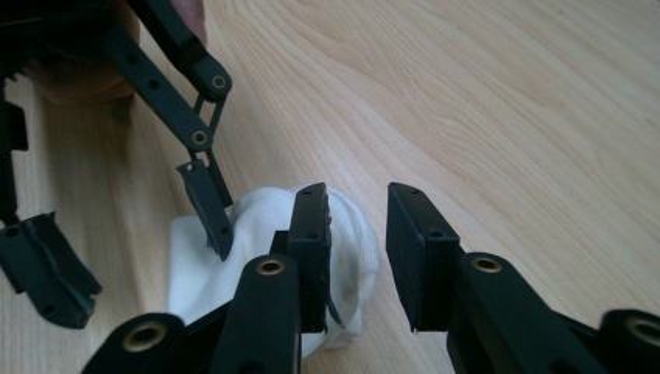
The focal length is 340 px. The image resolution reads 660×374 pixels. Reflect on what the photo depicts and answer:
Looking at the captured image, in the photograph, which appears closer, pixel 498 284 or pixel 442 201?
pixel 498 284

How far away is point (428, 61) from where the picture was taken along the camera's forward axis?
0.829 ft

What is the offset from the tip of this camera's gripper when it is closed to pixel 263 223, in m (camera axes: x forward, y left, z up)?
(0.009, 0.032, -0.007)

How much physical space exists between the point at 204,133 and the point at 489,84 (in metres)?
0.208

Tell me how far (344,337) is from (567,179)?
17.0 cm

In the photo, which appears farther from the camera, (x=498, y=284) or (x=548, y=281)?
(x=548, y=281)

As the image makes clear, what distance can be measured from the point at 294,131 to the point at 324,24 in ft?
0.387

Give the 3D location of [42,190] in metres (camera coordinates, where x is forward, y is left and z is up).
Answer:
(0.166, 0.141, -0.002)

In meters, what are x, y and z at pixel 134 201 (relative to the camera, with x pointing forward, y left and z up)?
(0.167, 0.096, -0.007)

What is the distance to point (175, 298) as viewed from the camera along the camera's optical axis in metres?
0.114

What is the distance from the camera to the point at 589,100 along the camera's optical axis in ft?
0.802

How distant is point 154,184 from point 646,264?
25.6 centimetres

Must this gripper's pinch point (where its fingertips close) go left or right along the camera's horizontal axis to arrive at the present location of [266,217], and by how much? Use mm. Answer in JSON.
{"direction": "left", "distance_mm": 32}

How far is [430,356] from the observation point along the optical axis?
0.139 meters

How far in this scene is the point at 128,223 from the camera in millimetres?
160

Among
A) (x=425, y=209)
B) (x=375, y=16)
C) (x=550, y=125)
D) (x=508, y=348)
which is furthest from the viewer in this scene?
(x=375, y=16)

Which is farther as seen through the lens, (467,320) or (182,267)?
(182,267)

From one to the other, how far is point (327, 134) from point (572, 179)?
0.486 ft

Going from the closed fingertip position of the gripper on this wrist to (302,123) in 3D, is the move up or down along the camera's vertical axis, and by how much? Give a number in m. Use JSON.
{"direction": "up", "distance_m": 0.045}

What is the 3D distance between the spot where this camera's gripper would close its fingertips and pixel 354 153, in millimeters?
88

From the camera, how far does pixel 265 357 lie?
1.87 inches

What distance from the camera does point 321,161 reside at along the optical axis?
7.53 inches

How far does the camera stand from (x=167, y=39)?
121mm

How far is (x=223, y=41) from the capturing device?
0.245 metres

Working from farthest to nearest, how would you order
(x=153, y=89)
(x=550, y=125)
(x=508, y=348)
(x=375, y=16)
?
(x=375, y=16) → (x=550, y=125) → (x=153, y=89) → (x=508, y=348)

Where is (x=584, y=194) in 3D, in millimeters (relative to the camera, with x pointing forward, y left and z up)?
(195, -148, -4)

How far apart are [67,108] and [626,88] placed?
38.6cm
